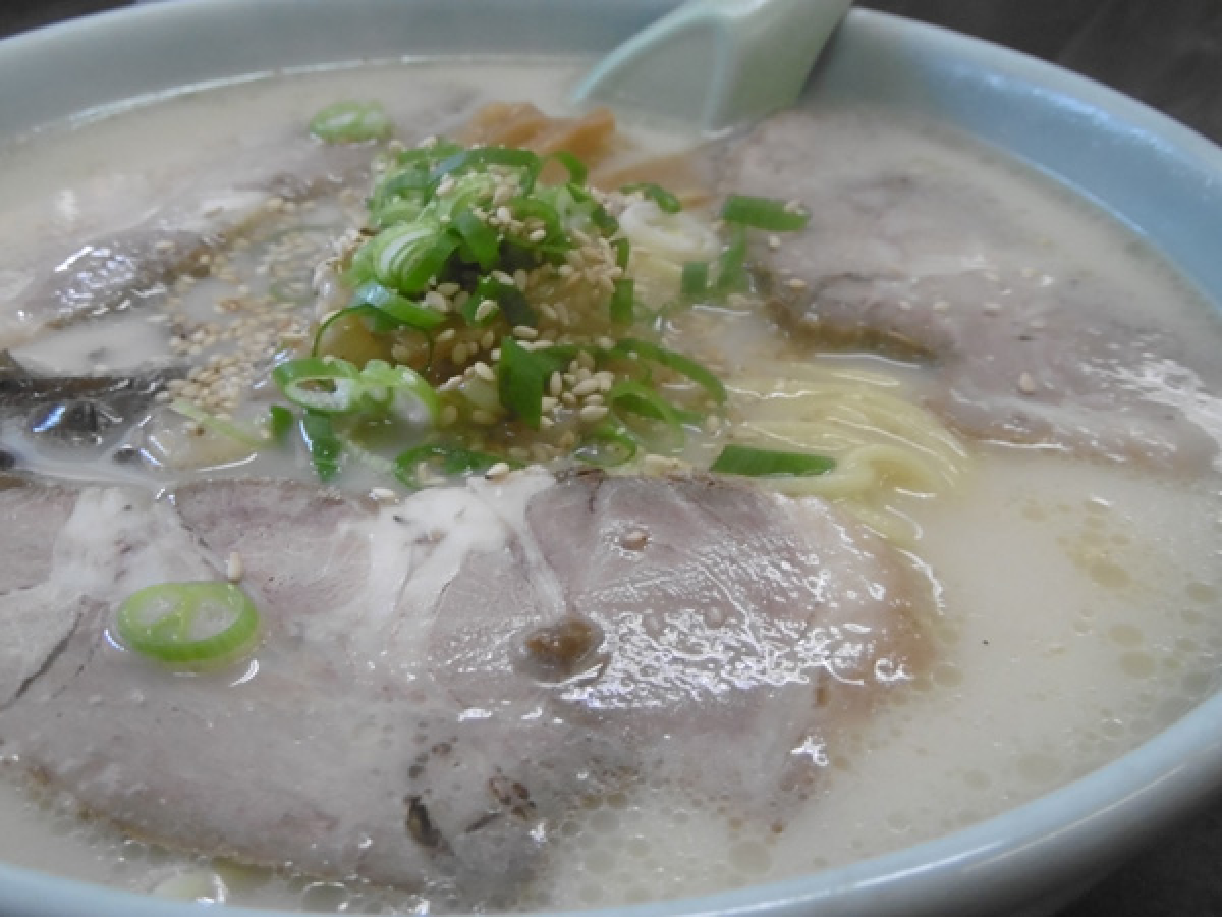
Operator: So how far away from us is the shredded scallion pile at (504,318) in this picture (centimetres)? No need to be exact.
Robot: 23 centimetres
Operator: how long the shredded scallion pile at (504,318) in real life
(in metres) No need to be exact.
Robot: 0.07 metres
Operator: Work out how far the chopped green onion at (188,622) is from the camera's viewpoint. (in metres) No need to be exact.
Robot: 0.19 metres
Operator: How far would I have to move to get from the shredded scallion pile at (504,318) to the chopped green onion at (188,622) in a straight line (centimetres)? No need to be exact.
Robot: 6 centimetres
